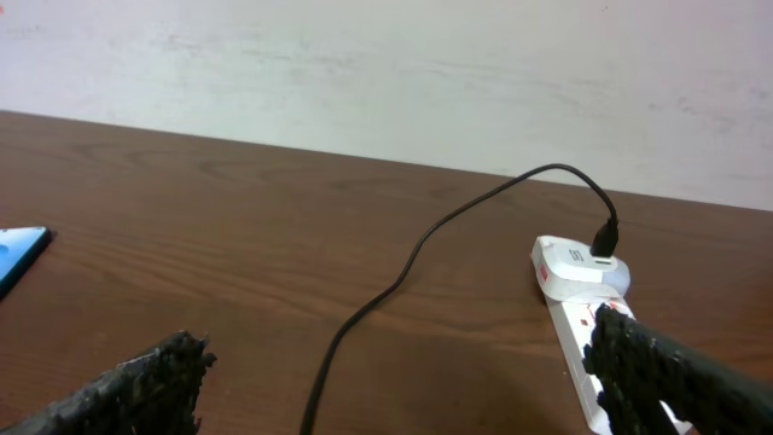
What lateral offset separates the phone located at x=25, y=242 from the gripper's fingertips? No need to be exact. Tell me briefly.
Probably 34 centimeters left.
The white adapter located at x=583, y=279 - right of the hand or not?
Yes.
What forward advance puts the fingertips level with the phone located at x=25, y=242? No need to be exact. Tell me briefly.
Around 25 centimeters forward.
